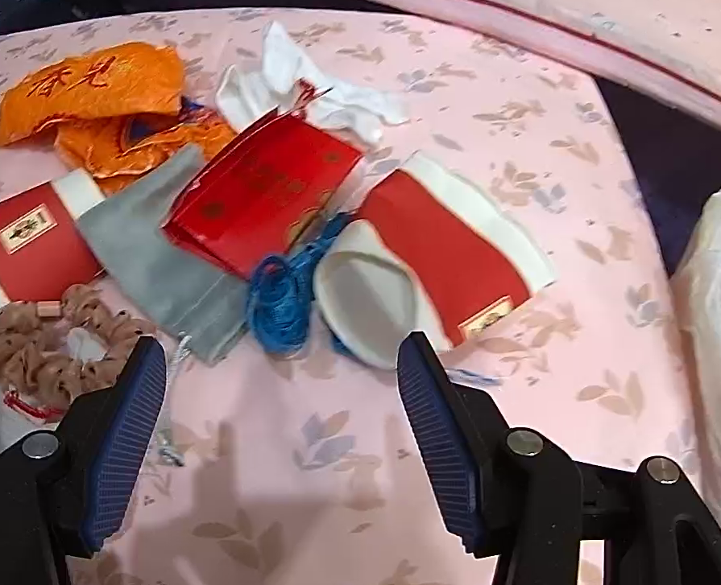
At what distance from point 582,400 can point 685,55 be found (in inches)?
11.43

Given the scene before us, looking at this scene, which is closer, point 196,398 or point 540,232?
point 196,398

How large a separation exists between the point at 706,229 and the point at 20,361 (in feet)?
1.09

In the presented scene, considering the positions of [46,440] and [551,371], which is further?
[551,371]

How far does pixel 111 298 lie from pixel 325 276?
11.0 centimetres

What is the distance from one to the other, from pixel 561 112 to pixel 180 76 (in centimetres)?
24.9

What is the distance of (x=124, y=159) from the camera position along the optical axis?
0.23m

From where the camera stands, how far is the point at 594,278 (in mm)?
233

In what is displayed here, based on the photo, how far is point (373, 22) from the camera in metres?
0.35

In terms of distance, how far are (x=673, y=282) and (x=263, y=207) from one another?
0.23 meters

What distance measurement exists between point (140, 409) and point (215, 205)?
0.14m

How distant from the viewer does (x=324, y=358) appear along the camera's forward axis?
0.21 metres

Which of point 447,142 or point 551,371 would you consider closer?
point 551,371

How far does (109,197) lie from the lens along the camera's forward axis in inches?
8.28

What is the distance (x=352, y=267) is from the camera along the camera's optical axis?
179mm

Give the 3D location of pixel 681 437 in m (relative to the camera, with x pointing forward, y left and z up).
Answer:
(0.189, -0.149, -0.071)

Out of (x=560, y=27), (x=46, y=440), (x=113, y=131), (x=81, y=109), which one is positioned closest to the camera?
(x=46, y=440)

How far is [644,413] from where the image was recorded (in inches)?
7.73

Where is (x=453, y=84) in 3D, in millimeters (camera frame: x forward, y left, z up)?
(316, -67, 139)

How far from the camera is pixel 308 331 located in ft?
0.66

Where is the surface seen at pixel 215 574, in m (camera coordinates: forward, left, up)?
(0.161, 0.049, -0.109)

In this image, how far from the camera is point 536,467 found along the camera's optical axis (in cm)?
7.9

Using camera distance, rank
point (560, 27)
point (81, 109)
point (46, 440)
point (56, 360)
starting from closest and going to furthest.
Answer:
point (46, 440) < point (56, 360) < point (81, 109) < point (560, 27)
